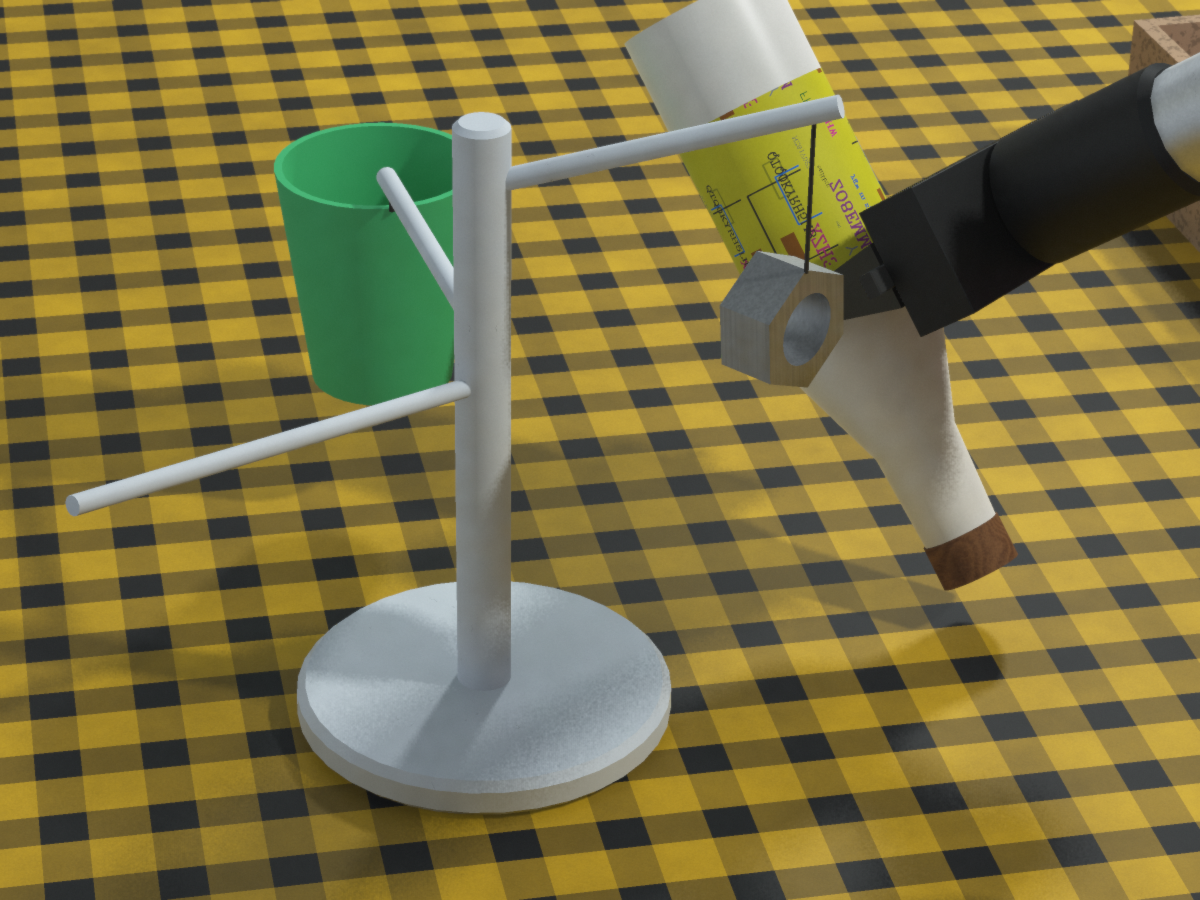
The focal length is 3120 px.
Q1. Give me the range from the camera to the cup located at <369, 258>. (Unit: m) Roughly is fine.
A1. 1.14 m

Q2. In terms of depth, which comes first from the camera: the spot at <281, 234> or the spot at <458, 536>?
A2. the spot at <458, 536>

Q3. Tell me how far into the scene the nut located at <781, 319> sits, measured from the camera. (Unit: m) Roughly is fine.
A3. 0.99 m

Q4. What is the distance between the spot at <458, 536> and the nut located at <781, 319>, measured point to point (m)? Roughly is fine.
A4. 0.15 m

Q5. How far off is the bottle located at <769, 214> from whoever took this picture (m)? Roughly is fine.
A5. 1.11 m

